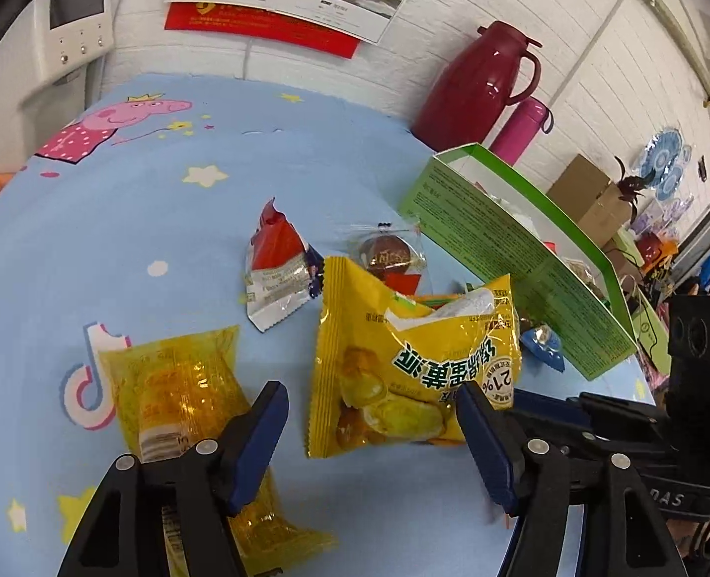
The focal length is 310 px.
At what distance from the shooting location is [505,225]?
234 millimetres

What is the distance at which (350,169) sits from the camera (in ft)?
1.037

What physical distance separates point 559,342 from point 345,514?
0.216 m

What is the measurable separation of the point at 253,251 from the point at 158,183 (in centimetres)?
12.9

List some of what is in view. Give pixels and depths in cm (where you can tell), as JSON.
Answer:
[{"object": "wrapped chocolate cake", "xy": [388, 258], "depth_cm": 19.4}, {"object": "yellow snack bag", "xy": [410, 365], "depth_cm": 11.7}, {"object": "green box", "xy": [519, 255], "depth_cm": 23.8}, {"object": "red thermos", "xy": [475, 86], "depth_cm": 42.0}, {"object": "red-silver packet", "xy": [276, 265], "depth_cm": 15.5}, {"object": "clear yellow pack", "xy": [182, 394]}]

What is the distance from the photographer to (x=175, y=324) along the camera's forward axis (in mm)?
141

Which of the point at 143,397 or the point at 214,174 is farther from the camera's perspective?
the point at 214,174

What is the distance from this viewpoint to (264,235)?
0.499 ft

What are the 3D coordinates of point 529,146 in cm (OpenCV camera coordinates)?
(45.0, -38.3, 64.6)

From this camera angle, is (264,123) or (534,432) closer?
(534,432)

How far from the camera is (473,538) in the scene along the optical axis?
0.382 ft

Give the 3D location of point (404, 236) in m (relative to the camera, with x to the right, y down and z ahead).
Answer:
(0.034, -0.035, 0.205)

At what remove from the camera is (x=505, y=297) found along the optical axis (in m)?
0.144

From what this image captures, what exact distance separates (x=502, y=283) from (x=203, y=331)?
0.158 metres

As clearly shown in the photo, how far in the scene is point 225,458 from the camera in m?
0.068

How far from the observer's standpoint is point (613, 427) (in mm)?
120

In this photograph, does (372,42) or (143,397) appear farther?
(372,42)

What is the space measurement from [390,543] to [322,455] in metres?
0.056
